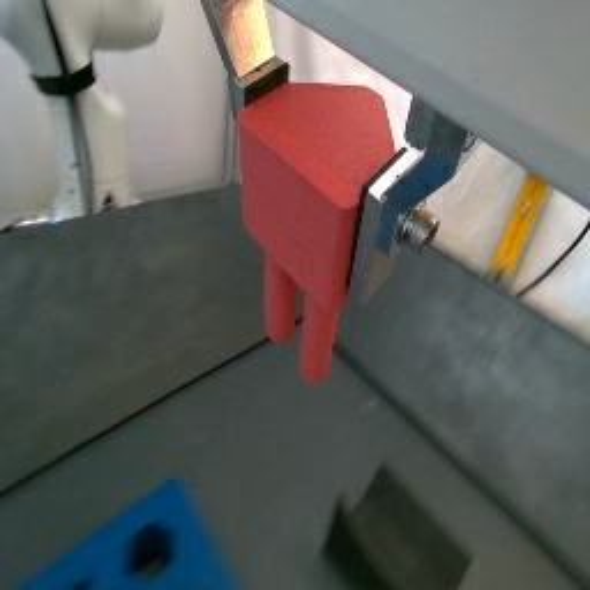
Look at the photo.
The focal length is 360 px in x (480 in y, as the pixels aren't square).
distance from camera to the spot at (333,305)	5.2 inches.
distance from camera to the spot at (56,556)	13.9 inches.
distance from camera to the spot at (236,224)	23.9 inches.
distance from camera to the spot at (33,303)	16.5 inches.
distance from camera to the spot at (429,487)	19.0 inches.
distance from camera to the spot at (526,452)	18.9 inches.
